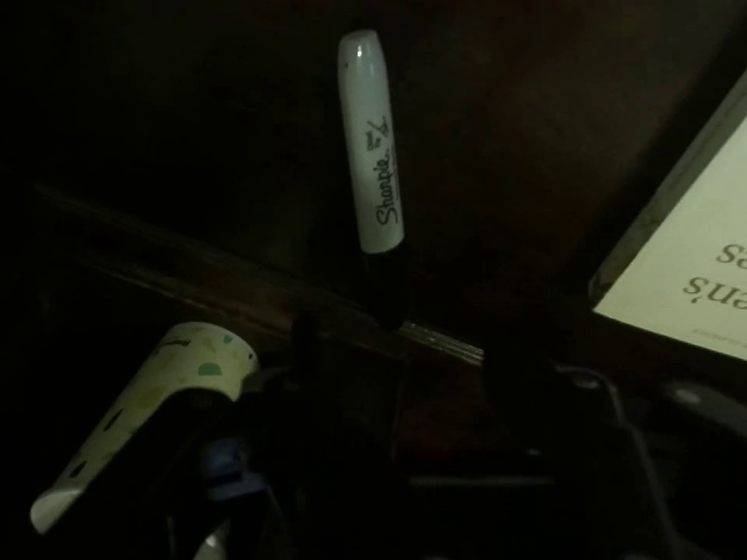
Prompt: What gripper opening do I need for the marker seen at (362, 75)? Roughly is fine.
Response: about 2 centimeters

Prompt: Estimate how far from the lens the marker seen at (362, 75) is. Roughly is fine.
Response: about 20 centimeters

